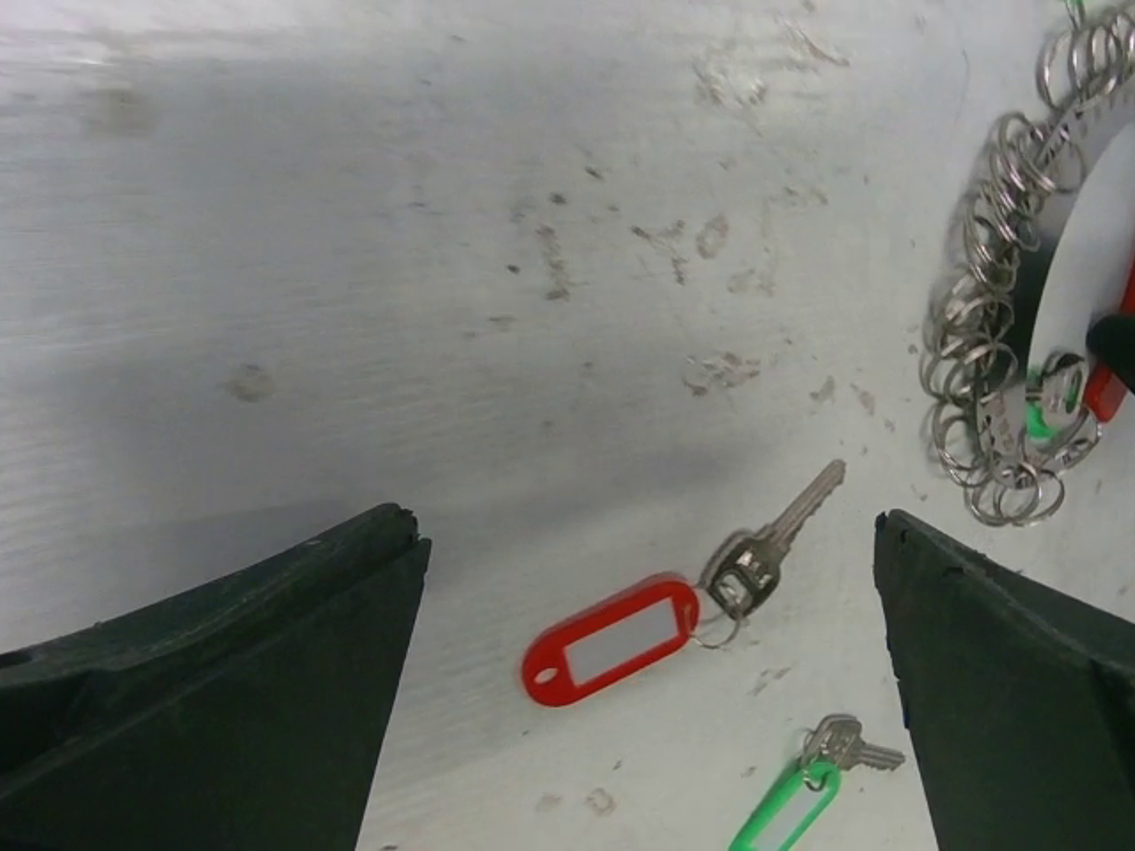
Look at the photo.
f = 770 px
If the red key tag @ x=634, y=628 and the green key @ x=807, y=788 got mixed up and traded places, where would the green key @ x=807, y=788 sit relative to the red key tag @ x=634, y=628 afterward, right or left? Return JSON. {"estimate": "left"}
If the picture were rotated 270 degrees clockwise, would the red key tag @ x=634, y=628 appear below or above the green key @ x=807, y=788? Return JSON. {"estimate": "below"}
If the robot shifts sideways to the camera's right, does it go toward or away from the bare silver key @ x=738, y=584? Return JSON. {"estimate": "toward"}
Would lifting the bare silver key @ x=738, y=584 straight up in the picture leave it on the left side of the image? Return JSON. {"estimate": "no"}
